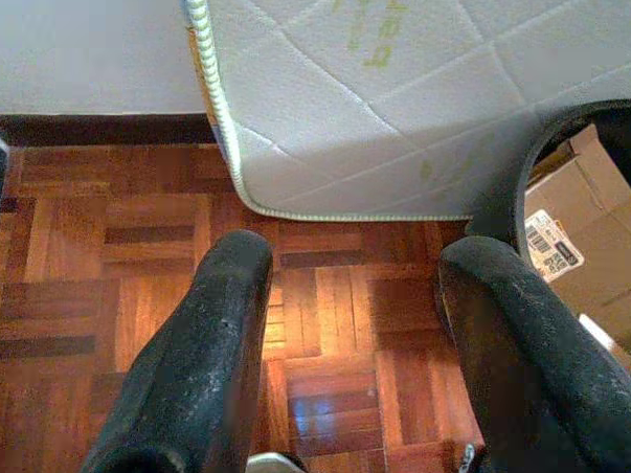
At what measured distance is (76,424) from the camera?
22.21 inches

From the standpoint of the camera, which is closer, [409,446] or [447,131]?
[447,131]

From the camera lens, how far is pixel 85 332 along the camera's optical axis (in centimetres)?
59.9

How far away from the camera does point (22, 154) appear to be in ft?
2.20

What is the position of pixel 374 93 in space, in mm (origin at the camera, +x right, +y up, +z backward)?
(49, 120, -356)

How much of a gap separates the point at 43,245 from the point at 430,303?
579 millimetres

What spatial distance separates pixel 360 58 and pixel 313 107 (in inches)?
2.75

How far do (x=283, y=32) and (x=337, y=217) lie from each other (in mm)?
386

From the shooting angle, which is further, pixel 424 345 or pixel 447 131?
pixel 424 345

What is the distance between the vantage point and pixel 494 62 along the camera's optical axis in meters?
0.33

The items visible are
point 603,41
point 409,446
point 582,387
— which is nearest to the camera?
point 582,387

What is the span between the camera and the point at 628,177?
479mm

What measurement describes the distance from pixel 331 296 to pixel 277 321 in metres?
0.09

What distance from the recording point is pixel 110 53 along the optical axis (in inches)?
19.21

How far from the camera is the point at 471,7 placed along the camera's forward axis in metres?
0.28

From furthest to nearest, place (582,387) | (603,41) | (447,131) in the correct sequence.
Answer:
(447,131)
(603,41)
(582,387)

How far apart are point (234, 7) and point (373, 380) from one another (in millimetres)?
508

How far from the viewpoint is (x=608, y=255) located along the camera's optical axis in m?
0.48

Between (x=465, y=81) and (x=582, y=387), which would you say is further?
(x=465, y=81)

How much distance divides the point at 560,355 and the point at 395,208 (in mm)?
578

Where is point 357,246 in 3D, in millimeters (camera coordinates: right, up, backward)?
(65, -16, -659)

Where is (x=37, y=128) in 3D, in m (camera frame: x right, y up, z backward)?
(-0.410, 0.160, -0.635)

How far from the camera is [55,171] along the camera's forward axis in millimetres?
668
